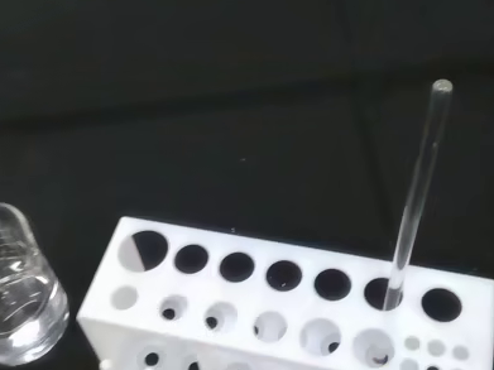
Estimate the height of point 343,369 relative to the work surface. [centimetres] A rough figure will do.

Its height is 9cm.

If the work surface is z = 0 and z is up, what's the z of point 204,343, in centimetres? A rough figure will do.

Its height is 8cm.

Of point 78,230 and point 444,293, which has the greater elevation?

Point 444,293 is higher.

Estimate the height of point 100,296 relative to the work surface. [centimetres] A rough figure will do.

Its height is 9cm.

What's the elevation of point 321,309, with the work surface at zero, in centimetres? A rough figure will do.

Its height is 9cm.

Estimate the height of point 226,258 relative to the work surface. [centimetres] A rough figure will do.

Its height is 8cm.

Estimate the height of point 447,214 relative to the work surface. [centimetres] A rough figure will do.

Its height is 0cm.

